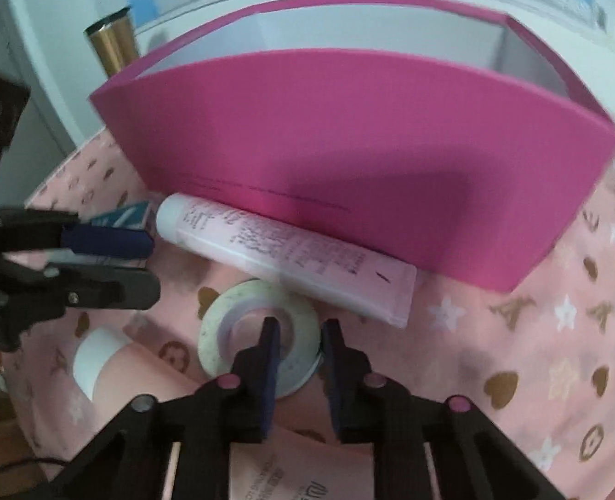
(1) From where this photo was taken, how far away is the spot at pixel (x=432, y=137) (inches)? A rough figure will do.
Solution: 3 inches.
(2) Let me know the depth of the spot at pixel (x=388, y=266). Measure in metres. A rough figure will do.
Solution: 0.13 metres.
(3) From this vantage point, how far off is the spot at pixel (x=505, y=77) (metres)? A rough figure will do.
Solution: 0.05 metres.
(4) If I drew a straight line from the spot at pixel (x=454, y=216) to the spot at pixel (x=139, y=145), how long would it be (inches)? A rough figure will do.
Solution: 8 inches.
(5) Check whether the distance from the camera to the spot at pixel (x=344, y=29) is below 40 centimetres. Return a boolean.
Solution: True
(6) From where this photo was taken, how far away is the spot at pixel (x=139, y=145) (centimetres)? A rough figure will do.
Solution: 17 centimetres.
